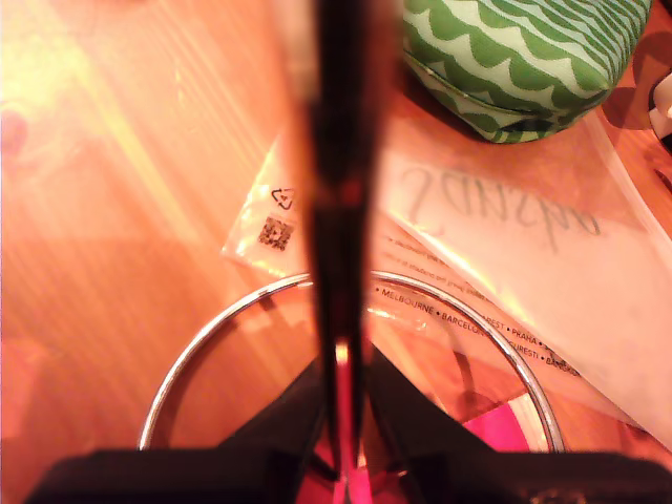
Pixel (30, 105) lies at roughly 18.3cm from the camera.
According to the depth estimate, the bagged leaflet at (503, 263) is 22.1cm from the camera.
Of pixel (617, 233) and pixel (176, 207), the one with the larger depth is pixel (617, 233).
